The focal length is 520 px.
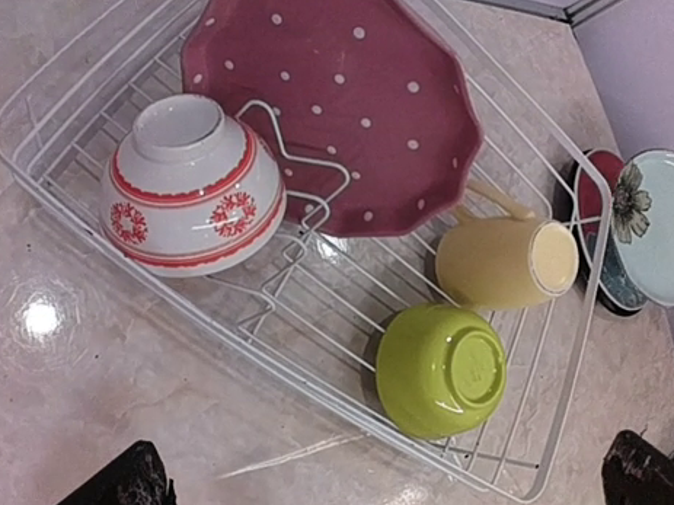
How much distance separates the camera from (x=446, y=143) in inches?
11.62

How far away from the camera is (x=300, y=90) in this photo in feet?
1.00

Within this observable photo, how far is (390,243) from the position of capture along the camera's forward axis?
1.449ft

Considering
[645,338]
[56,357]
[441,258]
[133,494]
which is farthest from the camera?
[645,338]

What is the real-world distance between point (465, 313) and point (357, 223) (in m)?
0.11

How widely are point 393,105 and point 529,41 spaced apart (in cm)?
46.7

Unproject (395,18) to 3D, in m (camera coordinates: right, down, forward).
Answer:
(0.029, -0.121, 0.246)

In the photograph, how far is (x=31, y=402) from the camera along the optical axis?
278 millimetres

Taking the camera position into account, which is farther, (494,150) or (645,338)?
(645,338)

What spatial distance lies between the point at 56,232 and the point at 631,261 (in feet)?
1.90

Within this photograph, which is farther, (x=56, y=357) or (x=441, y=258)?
(x=441, y=258)

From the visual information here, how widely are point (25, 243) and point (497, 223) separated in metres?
0.34

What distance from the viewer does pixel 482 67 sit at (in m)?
0.57

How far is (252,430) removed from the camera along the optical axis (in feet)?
1.14

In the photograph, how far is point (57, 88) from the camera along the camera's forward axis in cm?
32.2

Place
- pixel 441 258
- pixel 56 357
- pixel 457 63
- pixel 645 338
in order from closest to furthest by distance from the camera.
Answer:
pixel 457 63
pixel 56 357
pixel 441 258
pixel 645 338

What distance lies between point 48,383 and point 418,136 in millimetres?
279

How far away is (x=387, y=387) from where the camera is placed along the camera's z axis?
36.7 centimetres

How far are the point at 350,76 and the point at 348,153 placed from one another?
0.179ft

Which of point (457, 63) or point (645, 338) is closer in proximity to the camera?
point (457, 63)

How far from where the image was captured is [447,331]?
0.36m

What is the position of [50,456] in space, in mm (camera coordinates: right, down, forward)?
(-182, 130, 275)

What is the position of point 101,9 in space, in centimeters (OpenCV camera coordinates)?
(-19.0, -18.7, 34.7)
